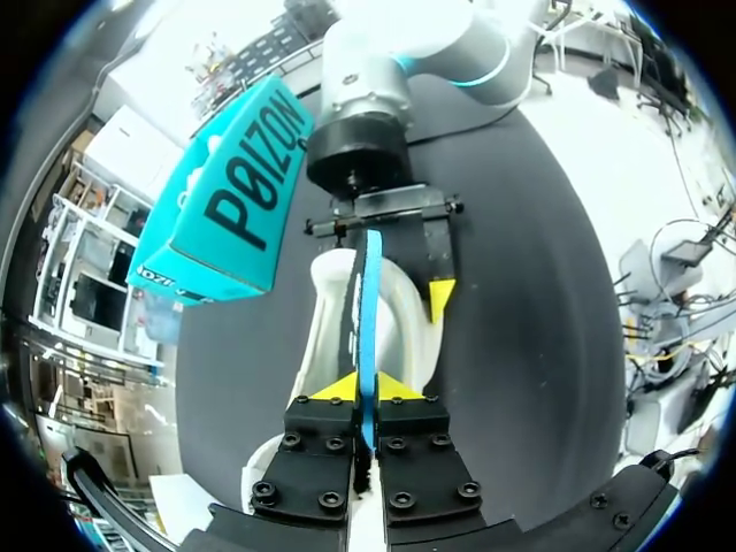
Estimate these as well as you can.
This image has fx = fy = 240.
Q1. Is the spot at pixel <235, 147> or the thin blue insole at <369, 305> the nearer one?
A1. the thin blue insole at <369, 305>

